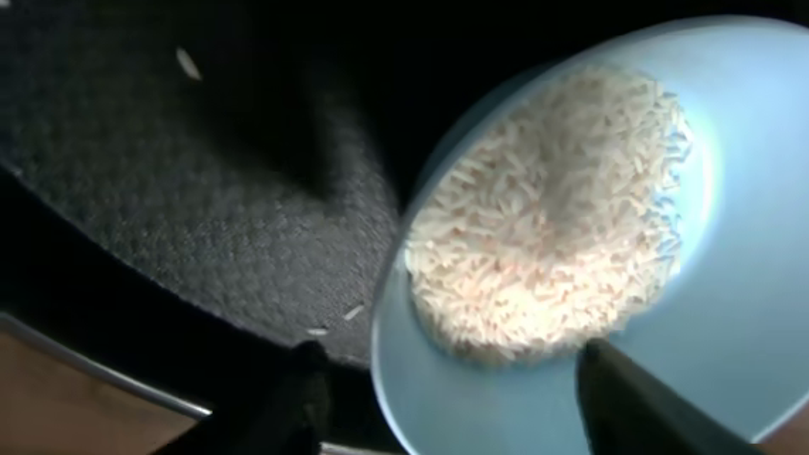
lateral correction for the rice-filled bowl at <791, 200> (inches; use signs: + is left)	-3
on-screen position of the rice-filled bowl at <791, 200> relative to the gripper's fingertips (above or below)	above
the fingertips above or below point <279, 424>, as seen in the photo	above
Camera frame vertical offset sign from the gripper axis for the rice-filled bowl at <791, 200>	up
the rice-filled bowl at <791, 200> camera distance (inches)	5
